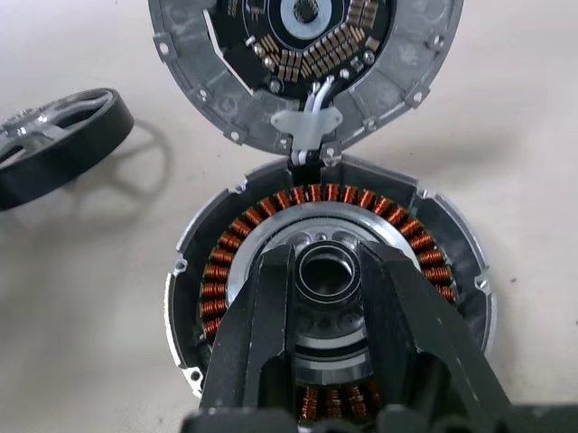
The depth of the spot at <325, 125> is 12.1 centimetres.
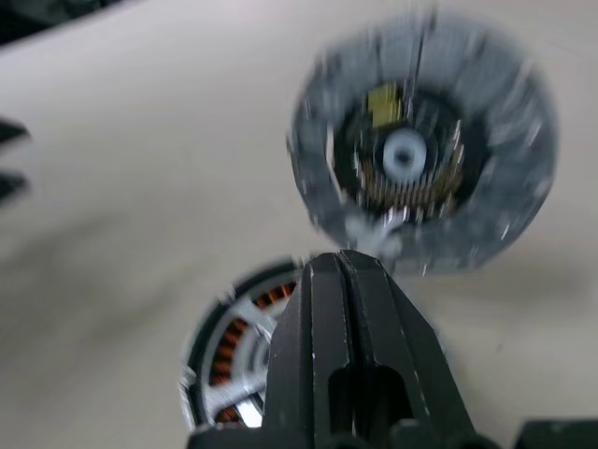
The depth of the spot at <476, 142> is 12.3 centimetres.
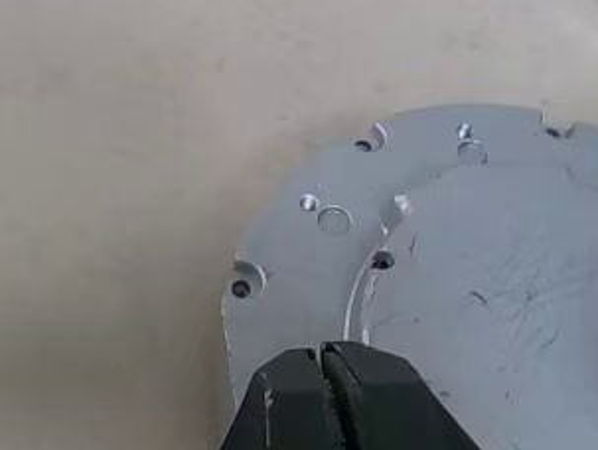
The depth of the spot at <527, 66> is 19.4 centimetres.
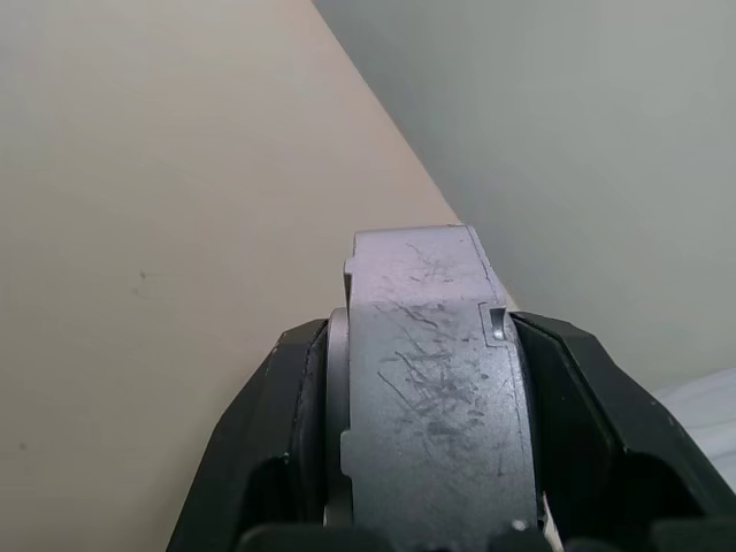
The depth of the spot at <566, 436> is 6.9 centimetres.
